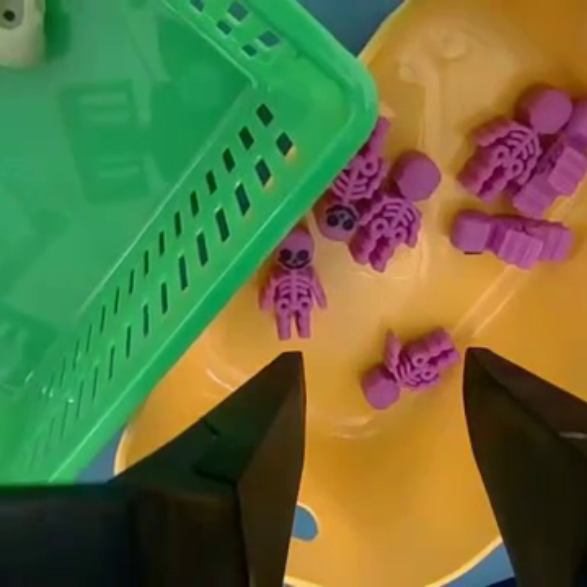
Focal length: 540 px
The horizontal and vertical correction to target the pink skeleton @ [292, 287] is 2 cm to the left and 0 cm up.
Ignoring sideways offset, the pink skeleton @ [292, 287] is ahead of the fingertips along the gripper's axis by 5 cm.
